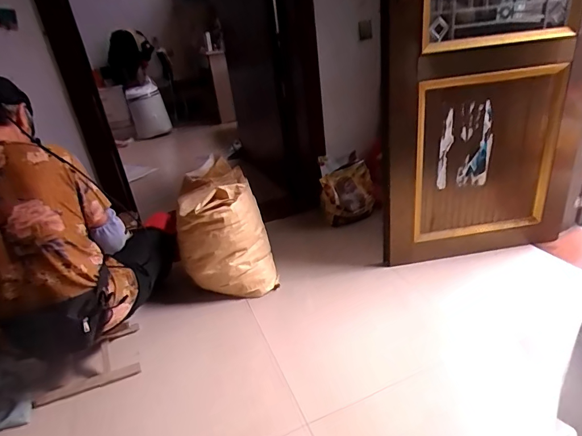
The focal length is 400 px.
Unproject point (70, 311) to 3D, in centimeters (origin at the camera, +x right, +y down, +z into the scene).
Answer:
(-59.5, 25.4, 110.0)

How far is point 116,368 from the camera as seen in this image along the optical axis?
130.7 cm

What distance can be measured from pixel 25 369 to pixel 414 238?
4.687 ft

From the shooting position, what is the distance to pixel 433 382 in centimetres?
111.1

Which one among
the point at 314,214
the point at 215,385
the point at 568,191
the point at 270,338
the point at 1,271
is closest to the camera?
the point at 1,271

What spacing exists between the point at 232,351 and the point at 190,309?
306 millimetres

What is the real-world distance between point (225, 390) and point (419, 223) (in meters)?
0.940

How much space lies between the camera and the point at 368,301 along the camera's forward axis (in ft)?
4.870

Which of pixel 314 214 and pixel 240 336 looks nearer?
pixel 240 336

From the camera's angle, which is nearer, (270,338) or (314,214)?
(270,338)

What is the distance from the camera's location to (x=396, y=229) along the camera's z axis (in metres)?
1.594

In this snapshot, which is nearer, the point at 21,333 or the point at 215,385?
the point at 21,333

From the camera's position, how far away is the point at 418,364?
3.849ft

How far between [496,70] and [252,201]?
98.6cm

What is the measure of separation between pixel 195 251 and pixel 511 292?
1.202 metres

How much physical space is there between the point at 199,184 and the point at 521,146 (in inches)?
49.03

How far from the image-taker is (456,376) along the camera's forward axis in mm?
1133

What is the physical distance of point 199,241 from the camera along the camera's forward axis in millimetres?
1481

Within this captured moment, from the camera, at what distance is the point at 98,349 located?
140.4cm

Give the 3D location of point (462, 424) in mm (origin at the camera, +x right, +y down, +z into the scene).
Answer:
(435, 524, 998)

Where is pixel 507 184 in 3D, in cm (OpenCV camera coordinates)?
(83.8, -13.0, 152.0)

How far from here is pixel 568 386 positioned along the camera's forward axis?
2.569 feet

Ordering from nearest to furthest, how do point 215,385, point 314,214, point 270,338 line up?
point 215,385 → point 270,338 → point 314,214
